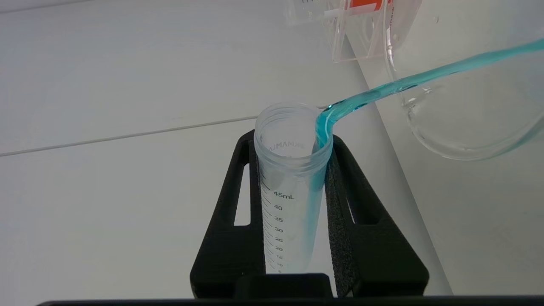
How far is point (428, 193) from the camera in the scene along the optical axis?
339 millimetres

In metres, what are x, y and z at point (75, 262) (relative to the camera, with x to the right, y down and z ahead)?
(-0.245, 0.140, 0.343)

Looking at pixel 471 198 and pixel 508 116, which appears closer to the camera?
pixel 508 116

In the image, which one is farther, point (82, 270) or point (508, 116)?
point (82, 270)

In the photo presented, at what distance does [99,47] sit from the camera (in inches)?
21.09

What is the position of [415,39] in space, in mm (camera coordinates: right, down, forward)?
(153, -116, 283)

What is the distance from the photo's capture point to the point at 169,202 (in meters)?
0.369

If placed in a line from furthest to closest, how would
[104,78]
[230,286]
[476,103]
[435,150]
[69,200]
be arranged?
[104,78] → [69,200] → [435,150] → [476,103] → [230,286]

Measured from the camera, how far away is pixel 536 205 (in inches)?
7.54

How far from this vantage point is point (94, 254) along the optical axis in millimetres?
345

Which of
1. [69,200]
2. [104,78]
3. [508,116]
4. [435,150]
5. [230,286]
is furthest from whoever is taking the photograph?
[104,78]

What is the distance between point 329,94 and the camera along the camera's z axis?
17.14 inches

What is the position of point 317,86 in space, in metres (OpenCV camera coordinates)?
(0.078, -0.104, 0.445)

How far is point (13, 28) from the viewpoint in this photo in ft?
1.945

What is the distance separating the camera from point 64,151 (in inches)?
16.76

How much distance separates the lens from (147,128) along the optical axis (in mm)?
432

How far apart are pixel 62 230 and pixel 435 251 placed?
1.546 ft

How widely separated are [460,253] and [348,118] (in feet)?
0.715

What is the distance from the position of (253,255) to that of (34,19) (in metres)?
0.803

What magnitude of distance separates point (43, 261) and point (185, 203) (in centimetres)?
19.3

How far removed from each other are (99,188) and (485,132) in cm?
46.1

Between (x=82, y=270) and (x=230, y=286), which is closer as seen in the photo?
(x=230, y=286)
